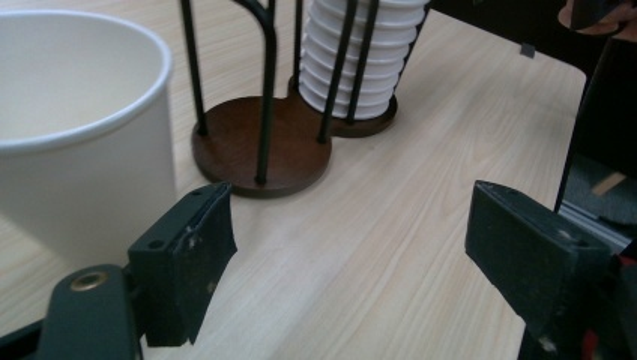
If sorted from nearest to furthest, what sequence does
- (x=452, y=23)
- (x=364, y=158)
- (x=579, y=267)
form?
(x=579, y=267) < (x=364, y=158) < (x=452, y=23)

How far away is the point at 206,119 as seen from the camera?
0.238 m

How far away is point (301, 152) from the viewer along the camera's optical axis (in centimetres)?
24.9

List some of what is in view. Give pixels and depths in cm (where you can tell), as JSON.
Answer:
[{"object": "dark two-ring cup holder", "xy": [259, 146]}, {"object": "single white paper cup", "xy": [74, 135], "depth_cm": 10.0}]

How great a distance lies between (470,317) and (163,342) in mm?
183

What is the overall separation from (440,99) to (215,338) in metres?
0.321

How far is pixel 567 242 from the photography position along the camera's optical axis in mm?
64

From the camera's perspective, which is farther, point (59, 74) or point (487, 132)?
point (487, 132)

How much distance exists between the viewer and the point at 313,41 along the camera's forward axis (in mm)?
252

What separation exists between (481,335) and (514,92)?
331mm

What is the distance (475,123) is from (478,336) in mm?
226

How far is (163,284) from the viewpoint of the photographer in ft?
0.213

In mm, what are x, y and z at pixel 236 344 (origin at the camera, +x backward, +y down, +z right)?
(-166, 84, -42)

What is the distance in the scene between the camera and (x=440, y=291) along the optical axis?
0.666ft

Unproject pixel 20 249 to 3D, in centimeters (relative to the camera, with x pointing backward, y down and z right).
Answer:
(-17.9, 3.9, -16.5)

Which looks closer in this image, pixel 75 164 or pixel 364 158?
pixel 75 164

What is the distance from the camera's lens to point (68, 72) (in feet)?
0.505

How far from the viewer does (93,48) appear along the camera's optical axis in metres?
0.151
